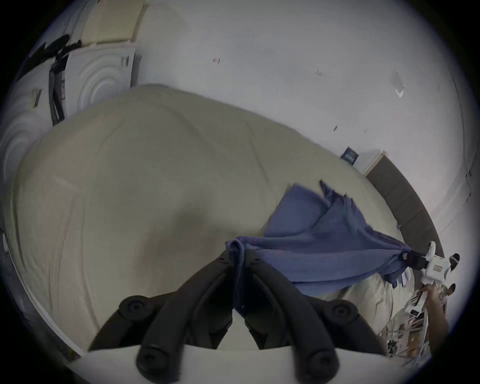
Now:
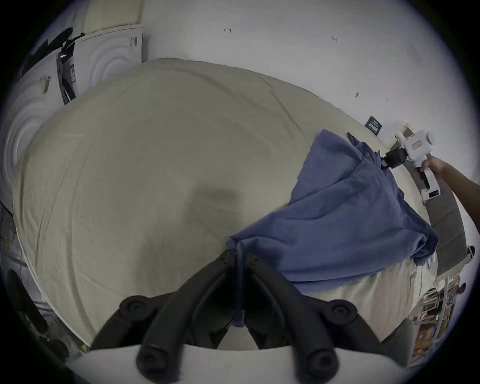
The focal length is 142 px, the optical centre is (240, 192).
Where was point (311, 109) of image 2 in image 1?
[286, 157]
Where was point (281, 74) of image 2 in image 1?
[264, 110]
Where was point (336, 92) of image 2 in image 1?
[315, 128]
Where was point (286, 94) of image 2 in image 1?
[264, 140]
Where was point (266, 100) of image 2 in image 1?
[244, 155]
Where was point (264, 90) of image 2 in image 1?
[244, 138]
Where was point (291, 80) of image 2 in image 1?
[273, 117]
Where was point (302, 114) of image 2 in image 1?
[276, 167]
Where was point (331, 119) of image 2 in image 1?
[306, 165]
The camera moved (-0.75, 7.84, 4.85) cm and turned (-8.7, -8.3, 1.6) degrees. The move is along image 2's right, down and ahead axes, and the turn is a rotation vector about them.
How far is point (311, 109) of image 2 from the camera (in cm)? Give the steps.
In image 1: (286, 157)
Lens distortion: too large to triangulate
Depth ~ 39.8 cm
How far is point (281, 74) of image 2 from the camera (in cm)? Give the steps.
In image 1: (264, 110)
Lens distortion: too large to triangulate
Depth ~ 68.5 cm
